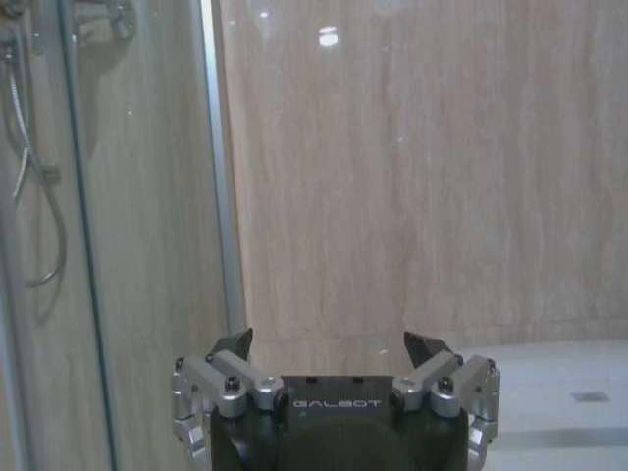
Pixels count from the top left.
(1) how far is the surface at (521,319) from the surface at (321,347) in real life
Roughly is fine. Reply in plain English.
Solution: The real-world distance between the surface at (321,347) and the surface at (521,319) is approximately 45 cm.
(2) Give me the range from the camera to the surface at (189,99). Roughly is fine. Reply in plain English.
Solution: The distance between the camera and the surface at (189,99) comes out to 65 cm.
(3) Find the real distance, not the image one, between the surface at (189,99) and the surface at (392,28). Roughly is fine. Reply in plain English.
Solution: The straight-line distance between the surface at (189,99) and the surface at (392,28) is 44 cm.
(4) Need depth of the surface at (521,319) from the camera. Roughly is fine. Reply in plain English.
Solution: The range from the camera to the surface at (521,319) is 70 cm.
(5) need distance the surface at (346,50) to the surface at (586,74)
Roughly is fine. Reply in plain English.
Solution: The surface at (346,50) and the surface at (586,74) are 49 cm apart.
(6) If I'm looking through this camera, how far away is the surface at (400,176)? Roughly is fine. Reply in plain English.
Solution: Along the camera's viewing axis, the surface at (400,176) is 70 cm out.
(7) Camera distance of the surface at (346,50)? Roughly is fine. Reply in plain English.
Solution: The surface at (346,50) sits 70 cm from the camera.
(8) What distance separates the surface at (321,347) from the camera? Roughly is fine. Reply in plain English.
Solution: The distance from the camera to the surface at (321,347) is 76 cm.
